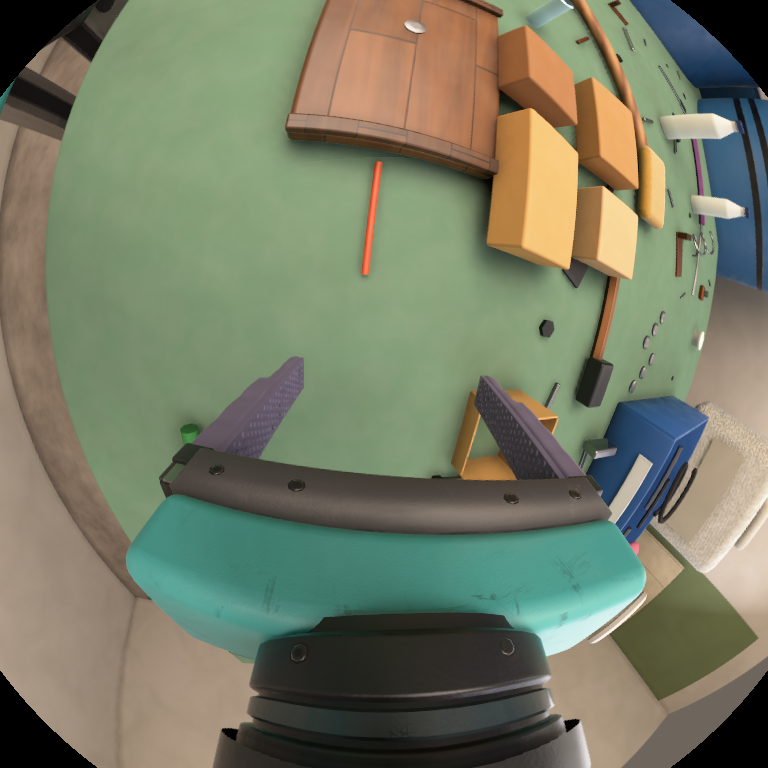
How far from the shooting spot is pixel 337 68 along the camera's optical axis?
6.63 inches

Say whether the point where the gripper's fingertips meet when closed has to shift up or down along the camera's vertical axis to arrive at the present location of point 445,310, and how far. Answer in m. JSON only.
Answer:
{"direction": "up", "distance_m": 0.088}

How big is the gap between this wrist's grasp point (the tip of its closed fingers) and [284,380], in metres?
0.079

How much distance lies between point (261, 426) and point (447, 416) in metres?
0.317

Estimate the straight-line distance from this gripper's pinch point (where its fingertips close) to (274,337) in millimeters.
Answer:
164

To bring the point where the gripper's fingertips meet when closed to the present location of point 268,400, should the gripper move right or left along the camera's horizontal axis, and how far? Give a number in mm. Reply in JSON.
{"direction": "left", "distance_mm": 64}

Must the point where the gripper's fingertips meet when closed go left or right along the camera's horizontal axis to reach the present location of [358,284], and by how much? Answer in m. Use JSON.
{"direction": "left", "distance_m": 0.034}

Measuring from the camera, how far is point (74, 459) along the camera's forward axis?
0.881 metres

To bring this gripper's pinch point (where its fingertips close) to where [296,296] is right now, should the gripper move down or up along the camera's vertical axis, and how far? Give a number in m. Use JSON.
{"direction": "up", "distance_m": 0.092}

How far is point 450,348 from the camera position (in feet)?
1.197

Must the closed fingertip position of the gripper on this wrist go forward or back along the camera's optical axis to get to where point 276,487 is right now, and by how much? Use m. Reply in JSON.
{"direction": "back", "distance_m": 0.141}

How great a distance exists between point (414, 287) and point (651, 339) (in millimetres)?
687

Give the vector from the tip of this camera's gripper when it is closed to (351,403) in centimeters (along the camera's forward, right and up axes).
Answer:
(15.0, -4.6, -2.6)

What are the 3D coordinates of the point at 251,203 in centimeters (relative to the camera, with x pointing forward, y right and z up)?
(23.6, -13.7, 18.6)

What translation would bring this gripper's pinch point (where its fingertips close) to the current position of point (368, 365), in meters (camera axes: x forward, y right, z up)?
(0.136, -0.024, 0.020)

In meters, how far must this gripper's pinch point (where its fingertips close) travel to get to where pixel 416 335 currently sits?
0.152

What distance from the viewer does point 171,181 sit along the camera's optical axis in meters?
0.195

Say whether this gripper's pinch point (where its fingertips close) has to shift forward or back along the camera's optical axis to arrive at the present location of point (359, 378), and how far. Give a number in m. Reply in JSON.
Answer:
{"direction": "forward", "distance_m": 0.140}

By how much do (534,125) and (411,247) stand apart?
212 millimetres

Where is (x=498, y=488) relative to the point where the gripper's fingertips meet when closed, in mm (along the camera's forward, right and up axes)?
(-133, 27, -32)
